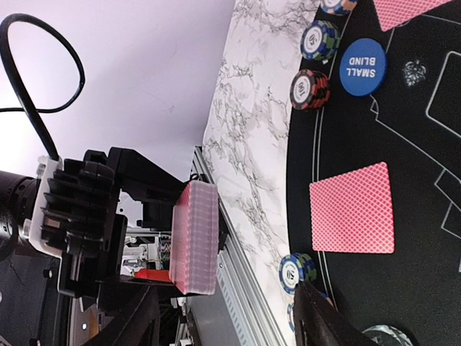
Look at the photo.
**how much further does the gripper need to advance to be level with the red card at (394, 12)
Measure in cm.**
10.4 cm.

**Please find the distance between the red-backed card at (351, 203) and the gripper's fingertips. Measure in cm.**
13.1 cm.

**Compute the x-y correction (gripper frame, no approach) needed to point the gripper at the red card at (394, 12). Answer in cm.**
12.6 cm right; 13.8 cm up.

